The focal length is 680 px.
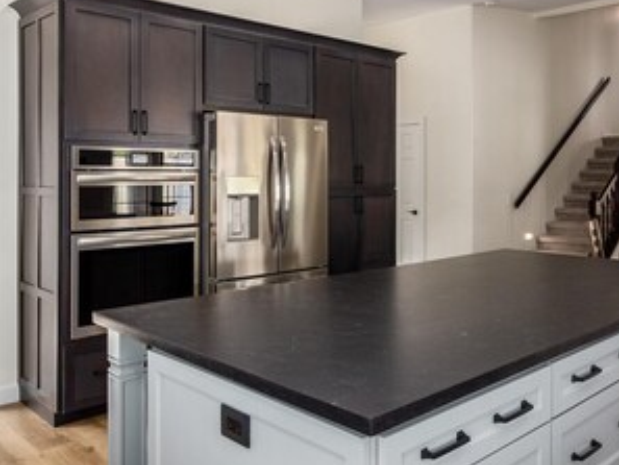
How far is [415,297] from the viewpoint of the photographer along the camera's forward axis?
2421 millimetres

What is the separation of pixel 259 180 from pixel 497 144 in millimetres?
3442

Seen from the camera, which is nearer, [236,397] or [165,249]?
[236,397]

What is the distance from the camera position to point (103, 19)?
3.87 m

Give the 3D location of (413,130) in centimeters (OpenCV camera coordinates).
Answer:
(115, -112, 728)

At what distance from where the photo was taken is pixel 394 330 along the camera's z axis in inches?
75.7

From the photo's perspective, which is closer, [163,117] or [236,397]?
[236,397]

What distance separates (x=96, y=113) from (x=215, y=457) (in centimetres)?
262

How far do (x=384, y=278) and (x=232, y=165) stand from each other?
1.69 metres

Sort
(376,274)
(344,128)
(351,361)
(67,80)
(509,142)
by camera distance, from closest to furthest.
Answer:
(351,361) < (376,274) < (67,80) < (344,128) < (509,142)

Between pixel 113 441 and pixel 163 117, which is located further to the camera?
pixel 163 117

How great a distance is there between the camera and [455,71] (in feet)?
22.2

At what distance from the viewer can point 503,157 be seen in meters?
6.95

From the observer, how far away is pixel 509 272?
2.95m

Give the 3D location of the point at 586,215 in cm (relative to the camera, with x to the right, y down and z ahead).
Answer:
(317, -19, 747)

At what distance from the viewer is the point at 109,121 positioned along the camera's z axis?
3930 millimetres

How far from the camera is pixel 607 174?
7.85 metres

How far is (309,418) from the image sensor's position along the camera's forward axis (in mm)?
1461

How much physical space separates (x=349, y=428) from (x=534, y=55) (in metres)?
6.75

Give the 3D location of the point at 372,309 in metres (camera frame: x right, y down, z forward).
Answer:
(0.21, 0.25, 2.22)

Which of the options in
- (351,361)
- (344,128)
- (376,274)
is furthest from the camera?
(344,128)

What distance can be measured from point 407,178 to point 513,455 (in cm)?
590

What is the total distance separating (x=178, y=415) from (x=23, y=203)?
2839 mm
